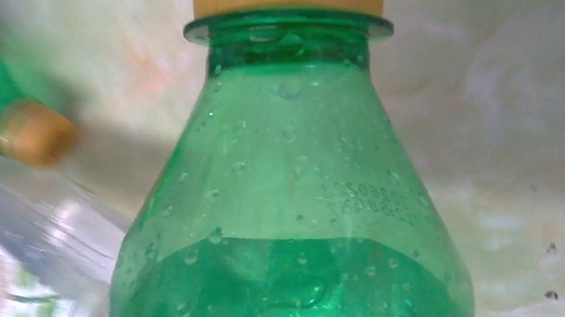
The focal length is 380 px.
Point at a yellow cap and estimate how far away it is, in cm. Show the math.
Position in the image: (32, 134)
Edges: (20, 160), (48, 109)
Apparent size = √((48 - 20)² + (160 - 109)²) = 58 px
True size ≈ 2.8 cm
Distance from the camera = focal length × true size / apparent size = 380 × 2.8 / 58 = 18.3 cm
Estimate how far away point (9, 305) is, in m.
0.140
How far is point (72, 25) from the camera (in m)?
0.196
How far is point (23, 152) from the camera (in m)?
0.177
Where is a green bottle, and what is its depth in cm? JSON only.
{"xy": [292, 287], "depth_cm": 5.2}
